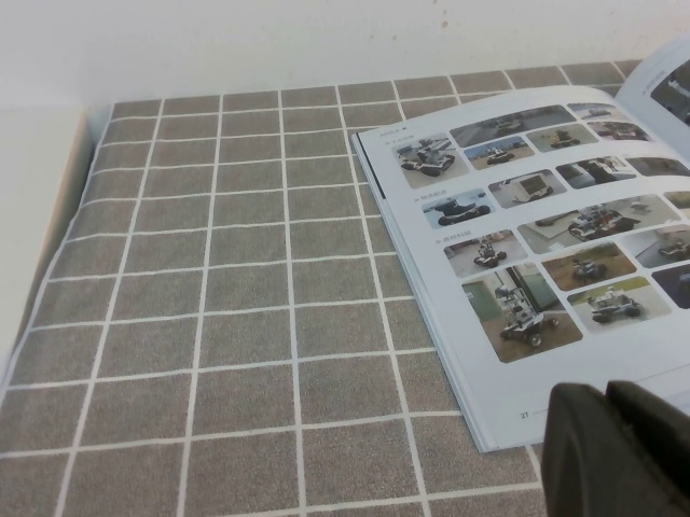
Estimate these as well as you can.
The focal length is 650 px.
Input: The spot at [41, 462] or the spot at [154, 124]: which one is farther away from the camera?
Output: the spot at [154, 124]
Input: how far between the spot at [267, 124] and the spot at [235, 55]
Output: roughly 7.3 cm
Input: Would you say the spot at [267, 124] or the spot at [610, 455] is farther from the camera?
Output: the spot at [267, 124]
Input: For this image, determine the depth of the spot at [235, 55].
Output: roughly 56.3 cm
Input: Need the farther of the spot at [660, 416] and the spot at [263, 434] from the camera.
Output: the spot at [263, 434]
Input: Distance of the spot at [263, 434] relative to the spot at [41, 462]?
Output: roughly 10.2 cm
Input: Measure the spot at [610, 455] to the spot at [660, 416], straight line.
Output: roughly 1.6 cm
